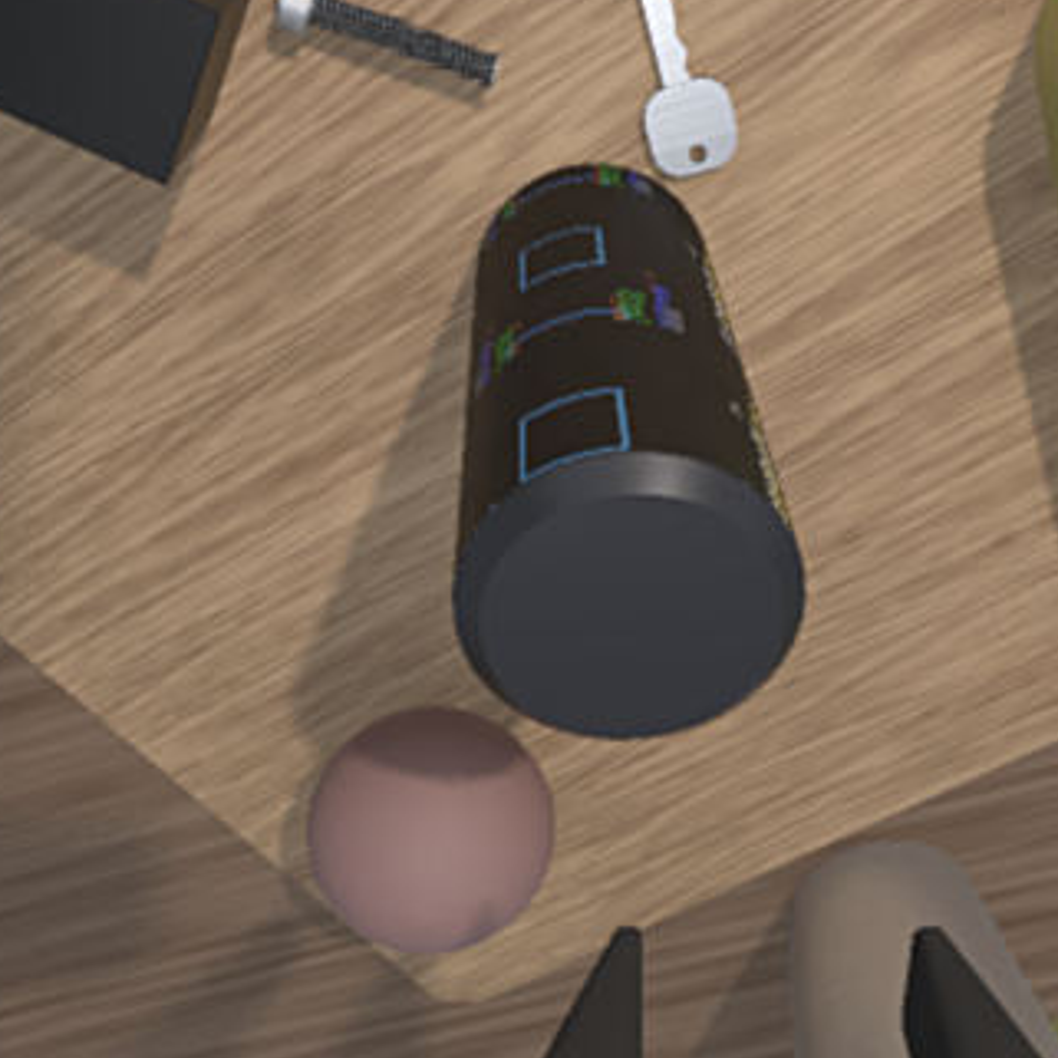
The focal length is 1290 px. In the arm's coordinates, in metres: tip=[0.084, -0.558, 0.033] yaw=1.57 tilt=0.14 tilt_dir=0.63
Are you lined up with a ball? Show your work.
Ball: at (430, 828)
Spot straight below the gripper: (707, 622)
Offset right in the image ≈ -0.057 m
Offset up in the image ≈ -0.118 m
Image right, in the arm's axes = (cos(yaw), sin(yaw)) = (cos(1.57), sin(1.57)) = (0.001, 1.000)
Image up, in the arm's axes = (-sin(yaw), cos(yaw)) = (-1.000, 0.001)
Move = offset right × image right + offset up × image up = -0.057 × (0.001, 1.000) + (-0.118) × (-1.000, 0.001) = (0.118, -0.057) m
New position = tip + move = (0.084, -0.558) + (0.118, -0.057) = (0.202, -0.615) m
Distance to move = √(0.118² + (-0.057)²) = 0.131 m
Lined up (within 0.02 m)? 0.131 ≥ 0.02, so no
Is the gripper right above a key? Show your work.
Key: at (680, 93)
Spot straight below the gripper: (707, 622)
Offset right in the image ≈ 0.008 m (as if seen from straight overhead; perspective puts the point's pixel left of the landing spot)
Offset up in the image ≈ 0.040 m
Image right, in the arm's axes = (cos(yaw), sin(yaw)) = (cos(1.57), sin(1.57)) = (0.001, 1.000)
Image up, in the arm's axes = (-sin(yaw), cos(yaw)) = (-1.000, 0.001)
Move = offset right × image right + offset up × image up = 0.008 × (0.001, 1.000) + 0.040 × (-1.000, 0.001) = (-0.040, 0.008) m
New position = tip + move = (0.084, -0.558) + (-0.040, 0.008) = (0.044, -0.550) m
Distance to move = √((-0.040)² + 0.008²) = 0.041 m
Lined up (within 0.02 m)? 0.041 ≥ 0.02, so no
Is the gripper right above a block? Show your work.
Block: at (64, 1)
Spot straight below the gripper: (707, 622)
Offset right in the image ≈ -0.099 m
Offset up in the image ≈ 0.067 m
Image right, in the arm's axes = (cos(yaw), sin(yaw)) = (cos(1.57), sin(1.57)) = (0.001, 1.000)
Image up, in the arm's axes = (-sin(yaw), cos(yaw)) = (-1.000, 0.001)
Move = offset right × image right + offset up × image up = -0.099 × (0.001, 1.000) + 0.067 × (-1.000, 0.001) = (-0.067, -0.099) m
New position = tip + move = (0.084, -0.558) + (-0.067, -0.099) = (0.017, -0.657) m
Distance to move = √((-0.067)² + (-0.099)²) = 0.120 m
Lined up (within 0.02 m)? 0.120 ≥ 0.02, so no
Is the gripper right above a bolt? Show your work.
Bolt: at (367, 24)
Spot straight below the gripper: (707, 622)
Offset right in the image ≈ -0.054 m
Offset up in the image ≈ 0.056 m
Image right, in the arm's axes = (cos(yaw), sin(yaw)) = (cos(1.57), sin(1.57)) = (0.001, 1.000)
Image up, in the arm's axes = (-sin(yaw), cos(yaw)) = (-1.000, 0.001)
Move = offset right × image right + offset up × image up = -0.054 × (0.001, 1.000) + 0.056 × (-1.000, 0.001) = (-0.056, -0.054) m
New position = tip + move = (0.084, -0.558) + (-0.056, -0.054) = (0.028, -0.612) m
Distance to move = √((-0.056)² + (-0.054)²) = 0.078 m
Lined up (within 0.02 m)? 0.078 ≥ 0.02, so no
